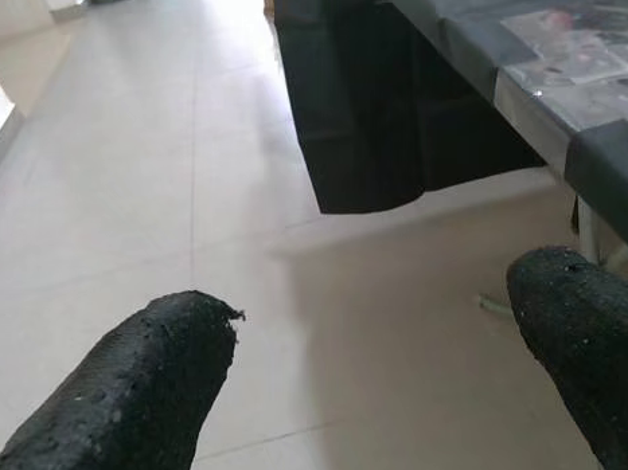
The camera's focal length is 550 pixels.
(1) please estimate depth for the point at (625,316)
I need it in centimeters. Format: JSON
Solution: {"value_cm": 6.8}
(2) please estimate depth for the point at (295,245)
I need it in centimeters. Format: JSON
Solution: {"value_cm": 128.0}
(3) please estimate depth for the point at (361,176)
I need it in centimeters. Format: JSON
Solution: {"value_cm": 96.4}
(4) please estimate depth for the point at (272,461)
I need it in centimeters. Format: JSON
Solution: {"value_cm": 88.5}
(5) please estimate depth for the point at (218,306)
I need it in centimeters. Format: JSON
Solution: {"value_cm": 9.9}
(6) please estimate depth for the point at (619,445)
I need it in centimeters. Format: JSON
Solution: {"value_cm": 6.9}
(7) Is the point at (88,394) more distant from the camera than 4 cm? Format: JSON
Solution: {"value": true}
